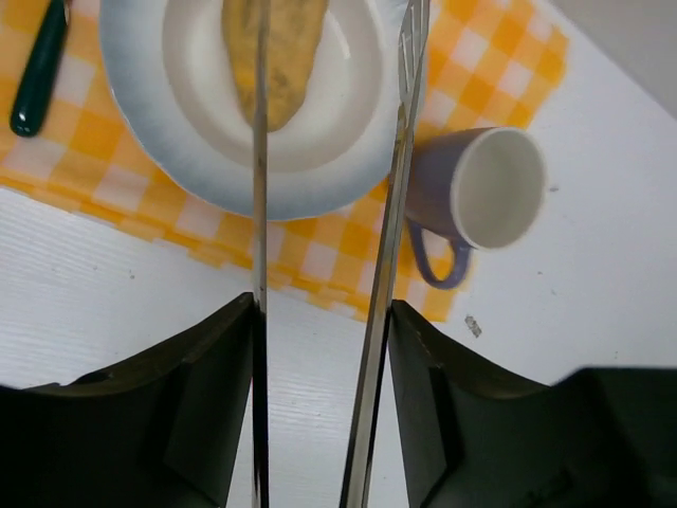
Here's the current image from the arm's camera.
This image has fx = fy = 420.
If the gripper stays where it is, which is closer to its fingertips, the white plate near <165, 58> or the yellow checked cloth near <497, 53>? Format: JSON
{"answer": "white plate"}
so is the bread more than 100 mm from the fingertips in a straight line or what? Format: JSON
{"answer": true}
Quick question: if the gripper goes left, does it move away from the purple mug? Format: JSON
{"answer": true}
Assuming the yellow checked cloth near <497, 53> stays put, should the purple mug be carried down or up in the picture to reach it? Format: JSON
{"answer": "up"}
